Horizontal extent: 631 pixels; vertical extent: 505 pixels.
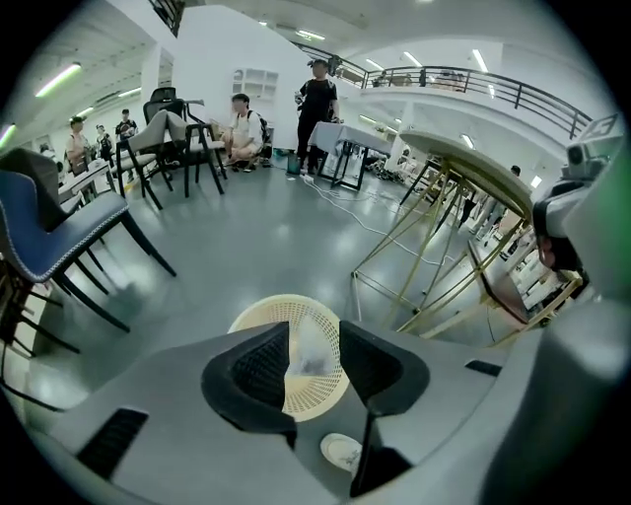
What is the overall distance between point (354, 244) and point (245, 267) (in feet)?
2.476

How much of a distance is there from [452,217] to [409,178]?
2143 mm

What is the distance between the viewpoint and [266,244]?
902 millimetres

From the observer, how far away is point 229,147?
1809 mm

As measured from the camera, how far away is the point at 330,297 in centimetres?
72.1

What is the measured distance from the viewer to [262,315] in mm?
366

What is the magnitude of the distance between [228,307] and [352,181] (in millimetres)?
2555

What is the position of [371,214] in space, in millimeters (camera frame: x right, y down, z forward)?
(609, -391, 1557)

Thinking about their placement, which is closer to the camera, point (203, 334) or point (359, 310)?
point (203, 334)

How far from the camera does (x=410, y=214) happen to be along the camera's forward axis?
6.285 feet

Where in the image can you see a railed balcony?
(463, 79)

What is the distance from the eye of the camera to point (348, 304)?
70.9 centimetres

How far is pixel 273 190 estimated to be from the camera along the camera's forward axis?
152.4 centimetres

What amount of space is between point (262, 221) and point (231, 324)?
0.756m

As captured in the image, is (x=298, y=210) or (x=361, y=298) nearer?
(x=361, y=298)

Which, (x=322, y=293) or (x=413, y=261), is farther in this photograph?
(x=413, y=261)

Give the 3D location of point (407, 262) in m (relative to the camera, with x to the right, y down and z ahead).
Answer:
(0.717, 0.100, 1.055)

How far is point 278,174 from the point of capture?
6.539 ft
